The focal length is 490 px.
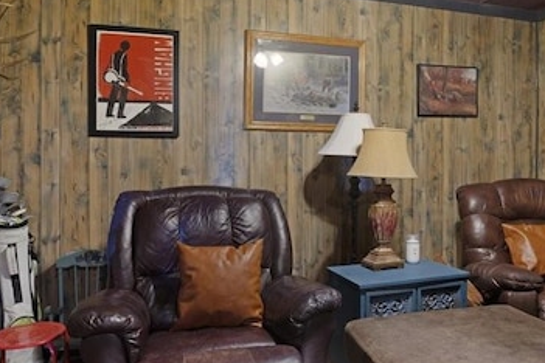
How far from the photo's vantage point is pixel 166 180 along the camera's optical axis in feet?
10.6

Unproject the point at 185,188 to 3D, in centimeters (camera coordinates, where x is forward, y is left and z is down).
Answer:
(270, 45, 3)

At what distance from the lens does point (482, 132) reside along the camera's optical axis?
379 centimetres

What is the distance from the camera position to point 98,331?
6.27ft

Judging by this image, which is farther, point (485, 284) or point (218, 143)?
point (218, 143)

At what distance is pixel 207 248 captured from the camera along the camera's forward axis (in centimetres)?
239

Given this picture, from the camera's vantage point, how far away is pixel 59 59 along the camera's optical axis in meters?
3.06

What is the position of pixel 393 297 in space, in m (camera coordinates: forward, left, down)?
(2.70, -0.68, 0.65)

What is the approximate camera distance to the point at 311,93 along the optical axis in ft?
11.2

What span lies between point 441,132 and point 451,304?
4.84ft

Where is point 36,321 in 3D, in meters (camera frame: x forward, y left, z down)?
(2.77, 1.22, 0.73)

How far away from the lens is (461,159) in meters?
3.75

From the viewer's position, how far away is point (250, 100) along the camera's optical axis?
10.8ft

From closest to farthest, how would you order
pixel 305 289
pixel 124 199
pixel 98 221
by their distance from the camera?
pixel 305 289 → pixel 124 199 → pixel 98 221

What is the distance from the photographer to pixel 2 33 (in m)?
3.00

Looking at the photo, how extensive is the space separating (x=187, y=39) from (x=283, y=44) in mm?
636

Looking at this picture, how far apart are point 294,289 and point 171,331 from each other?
60 cm

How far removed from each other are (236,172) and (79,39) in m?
1.24

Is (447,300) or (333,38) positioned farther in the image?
(333,38)

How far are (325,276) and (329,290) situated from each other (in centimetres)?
138

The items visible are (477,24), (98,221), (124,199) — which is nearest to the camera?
(124,199)

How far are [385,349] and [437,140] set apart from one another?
2179mm

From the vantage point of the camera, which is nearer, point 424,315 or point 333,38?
point 424,315
